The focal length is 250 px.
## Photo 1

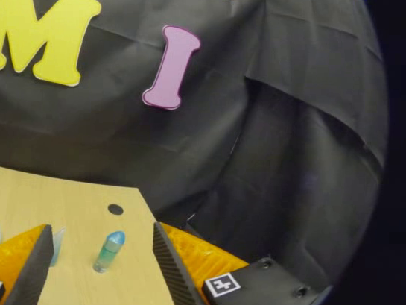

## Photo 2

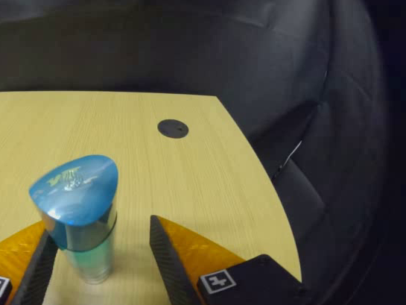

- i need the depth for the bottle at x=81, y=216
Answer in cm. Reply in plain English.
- 7.9 centimeters, roughly.
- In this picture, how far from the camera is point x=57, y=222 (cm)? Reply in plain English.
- 7.7 centimeters, roughly.
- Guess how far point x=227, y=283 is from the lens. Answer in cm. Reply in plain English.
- It's roughly 8.2 centimeters from the lens.
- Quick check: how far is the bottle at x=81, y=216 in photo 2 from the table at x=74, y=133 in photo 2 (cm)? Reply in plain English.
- roughly 31.1 centimeters
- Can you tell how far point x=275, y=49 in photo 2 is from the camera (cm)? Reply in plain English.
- I'd say 50.0 centimeters.
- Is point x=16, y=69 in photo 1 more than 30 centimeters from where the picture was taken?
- Yes.
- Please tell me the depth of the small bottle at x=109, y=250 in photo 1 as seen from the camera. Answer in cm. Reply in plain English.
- It's 42.5 centimeters away.
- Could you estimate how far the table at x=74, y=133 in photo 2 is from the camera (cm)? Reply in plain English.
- Around 33.8 centimeters.
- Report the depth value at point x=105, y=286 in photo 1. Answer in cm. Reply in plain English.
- It's about 43.4 centimeters away.
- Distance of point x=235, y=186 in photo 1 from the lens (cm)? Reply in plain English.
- Its depth is about 104.6 centimeters.
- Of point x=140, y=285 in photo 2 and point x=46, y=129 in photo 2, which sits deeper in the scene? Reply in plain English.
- Point x=46, y=129 in photo 2, it's more distant.
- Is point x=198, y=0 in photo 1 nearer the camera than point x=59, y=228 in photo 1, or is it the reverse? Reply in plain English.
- point x=59, y=228 in photo 1
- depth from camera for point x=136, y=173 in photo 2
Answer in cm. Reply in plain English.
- Looks like 30.4 centimeters.
